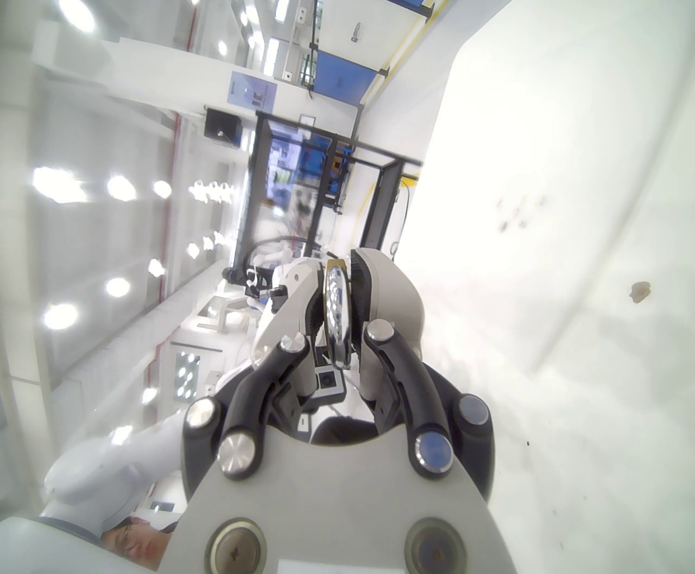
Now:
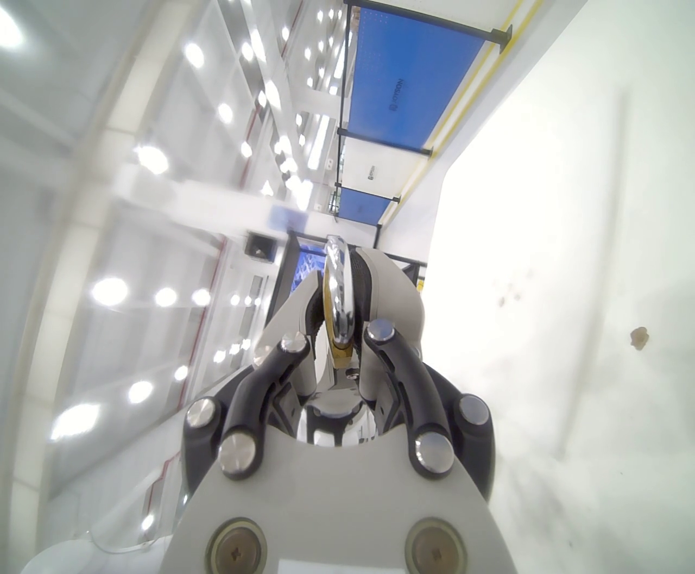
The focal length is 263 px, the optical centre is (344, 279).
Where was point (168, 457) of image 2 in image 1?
[159, 342]
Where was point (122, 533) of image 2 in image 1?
[127, 407]
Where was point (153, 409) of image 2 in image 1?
[135, 302]
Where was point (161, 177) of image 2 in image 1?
[91, 36]
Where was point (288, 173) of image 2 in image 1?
[248, 25]
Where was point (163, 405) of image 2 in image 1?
[144, 298]
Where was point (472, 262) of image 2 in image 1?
[476, 176]
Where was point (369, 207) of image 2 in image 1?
[350, 80]
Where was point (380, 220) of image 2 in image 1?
[362, 99]
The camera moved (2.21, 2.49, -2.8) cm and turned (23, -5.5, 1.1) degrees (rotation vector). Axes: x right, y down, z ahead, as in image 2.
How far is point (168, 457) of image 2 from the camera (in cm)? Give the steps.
Match in image 1: (159, 342)
Lens distortion: too large to triangulate
Depth ≈ 371.8 cm
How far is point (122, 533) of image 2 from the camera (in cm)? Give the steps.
Match in image 1: (127, 407)
Lens distortion: too large to triangulate
Depth ≈ 294.3 cm
